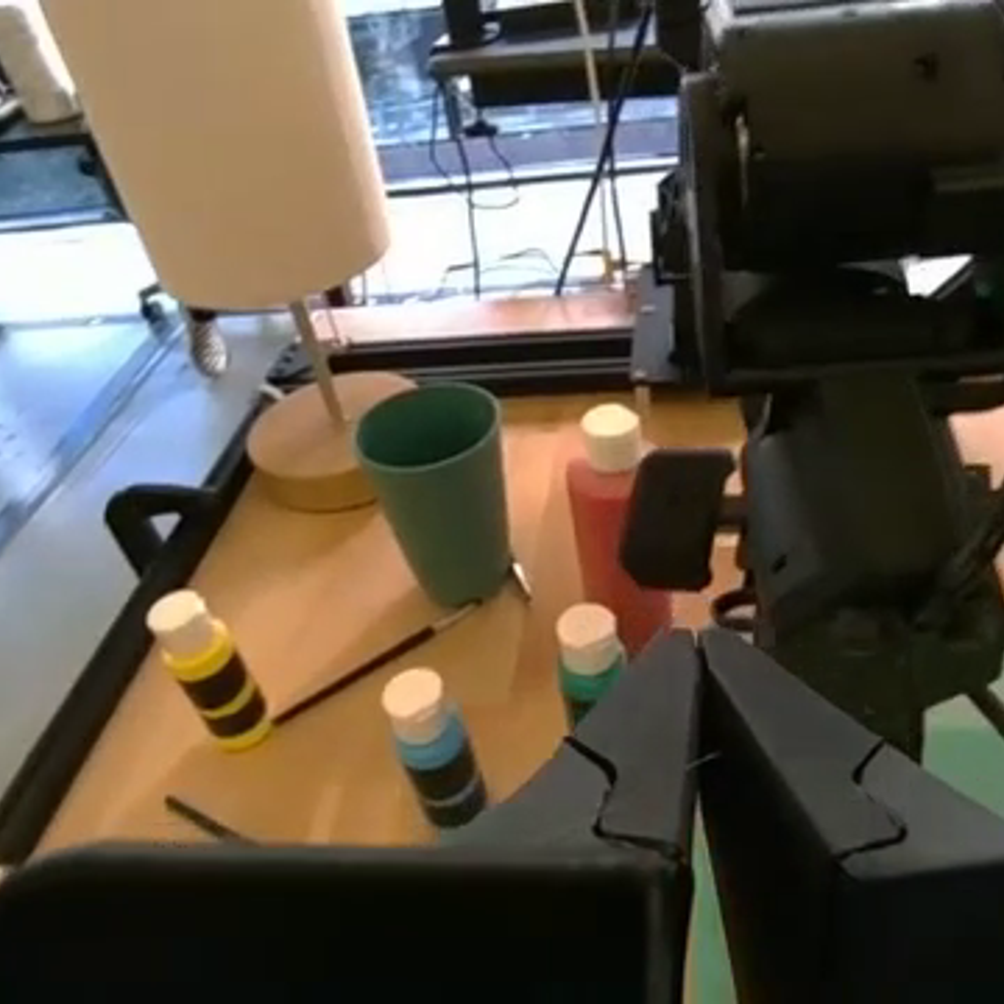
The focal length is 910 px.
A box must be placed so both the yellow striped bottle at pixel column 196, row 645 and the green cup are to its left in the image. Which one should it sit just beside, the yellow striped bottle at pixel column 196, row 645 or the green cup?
the green cup
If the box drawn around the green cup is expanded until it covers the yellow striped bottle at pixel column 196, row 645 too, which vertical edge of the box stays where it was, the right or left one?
right
